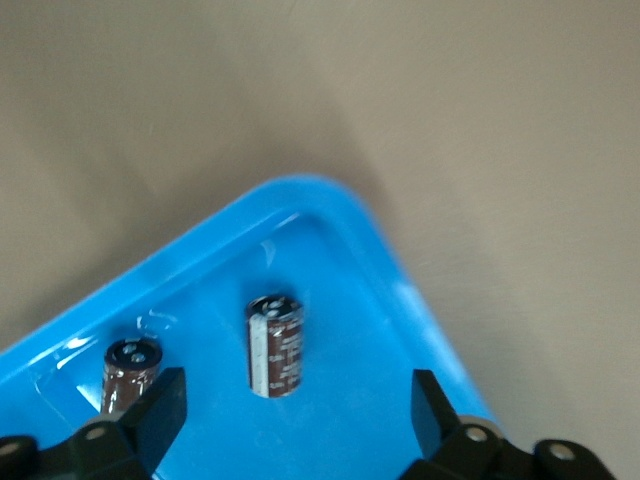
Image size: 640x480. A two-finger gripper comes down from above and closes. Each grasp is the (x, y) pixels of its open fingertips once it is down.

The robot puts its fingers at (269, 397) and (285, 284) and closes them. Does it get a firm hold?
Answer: Yes

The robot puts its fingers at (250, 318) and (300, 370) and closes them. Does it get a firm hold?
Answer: No

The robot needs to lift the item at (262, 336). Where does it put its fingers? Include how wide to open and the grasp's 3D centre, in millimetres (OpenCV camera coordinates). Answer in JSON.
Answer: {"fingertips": [[231, 344], [321, 346]], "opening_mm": 52, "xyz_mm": [-27, 58, 222]}

